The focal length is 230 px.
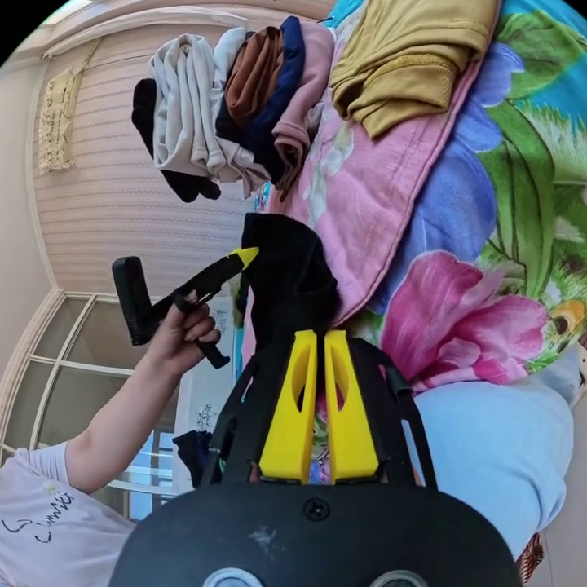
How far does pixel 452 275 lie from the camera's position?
12.0 centimetres

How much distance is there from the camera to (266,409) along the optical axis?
0.072 metres

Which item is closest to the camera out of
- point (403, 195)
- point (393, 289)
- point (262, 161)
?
point (403, 195)

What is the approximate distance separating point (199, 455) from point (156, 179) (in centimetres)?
220.4

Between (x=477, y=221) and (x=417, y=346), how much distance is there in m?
0.095

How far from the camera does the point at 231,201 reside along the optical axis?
2.102m

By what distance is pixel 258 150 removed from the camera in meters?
0.358

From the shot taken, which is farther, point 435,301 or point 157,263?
point 157,263

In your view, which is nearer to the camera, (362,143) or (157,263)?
(362,143)

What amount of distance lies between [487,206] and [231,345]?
2.291m

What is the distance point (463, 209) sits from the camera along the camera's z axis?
10.3 centimetres

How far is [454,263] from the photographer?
4.58 inches

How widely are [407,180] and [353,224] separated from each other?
2.63 inches

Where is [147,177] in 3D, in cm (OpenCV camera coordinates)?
(-133.7, -110.0, 177.6)

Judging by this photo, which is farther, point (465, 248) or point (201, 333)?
point (201, 333)

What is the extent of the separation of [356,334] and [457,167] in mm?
151

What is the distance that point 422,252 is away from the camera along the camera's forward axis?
128 millimetres

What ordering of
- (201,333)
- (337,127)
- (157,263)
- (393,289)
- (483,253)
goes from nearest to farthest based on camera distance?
(483,253), (393,289), (337,127), (201,333), (157,263)

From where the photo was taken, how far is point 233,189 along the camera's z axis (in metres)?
2.037

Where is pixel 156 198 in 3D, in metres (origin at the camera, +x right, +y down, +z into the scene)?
(-1.303, -0.931, 1.917)

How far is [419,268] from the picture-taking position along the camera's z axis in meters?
0.133

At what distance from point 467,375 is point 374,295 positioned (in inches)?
3.85

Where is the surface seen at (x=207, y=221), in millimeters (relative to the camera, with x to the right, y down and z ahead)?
(-848, -722, 2170)
